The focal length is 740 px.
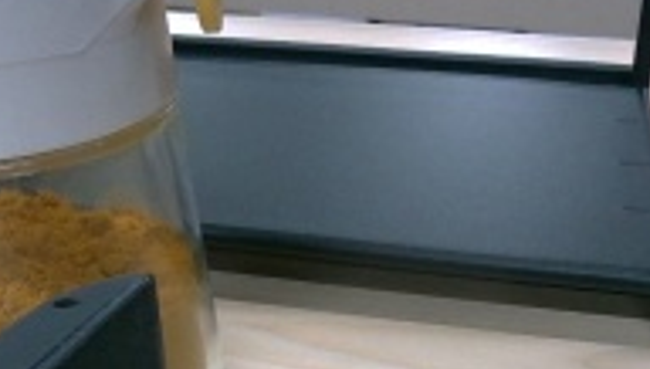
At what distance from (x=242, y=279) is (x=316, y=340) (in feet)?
0.101

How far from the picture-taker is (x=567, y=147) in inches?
9.20

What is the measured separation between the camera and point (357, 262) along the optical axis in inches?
6.96

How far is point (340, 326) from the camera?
161 millimetres

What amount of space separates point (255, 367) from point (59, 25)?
3.19 inches

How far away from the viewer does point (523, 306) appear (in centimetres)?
16.3

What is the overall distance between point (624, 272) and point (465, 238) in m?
0.042

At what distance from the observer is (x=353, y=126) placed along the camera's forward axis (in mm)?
257

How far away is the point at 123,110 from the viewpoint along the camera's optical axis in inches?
4.07

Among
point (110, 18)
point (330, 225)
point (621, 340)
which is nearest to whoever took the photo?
point (110, 18)

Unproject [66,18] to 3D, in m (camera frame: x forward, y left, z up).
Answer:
(0.094, 0.030, 0.019)

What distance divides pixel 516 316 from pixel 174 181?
83 millimetres

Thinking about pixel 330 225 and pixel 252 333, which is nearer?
pixel 252 333

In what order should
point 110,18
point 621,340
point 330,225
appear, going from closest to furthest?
point 110,18 → point 621,340 → point 330,225

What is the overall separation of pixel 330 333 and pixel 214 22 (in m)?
0.077

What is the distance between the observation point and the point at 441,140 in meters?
0.243

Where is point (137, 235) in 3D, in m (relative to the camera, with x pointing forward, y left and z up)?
(0.110, 0.026, -0.007)

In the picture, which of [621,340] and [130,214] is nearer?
[130,214]

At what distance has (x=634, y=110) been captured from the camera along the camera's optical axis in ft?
0.854

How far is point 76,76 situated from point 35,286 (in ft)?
0.095

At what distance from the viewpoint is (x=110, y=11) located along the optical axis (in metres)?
0.097

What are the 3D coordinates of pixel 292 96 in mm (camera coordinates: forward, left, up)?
(287, 11, 33)
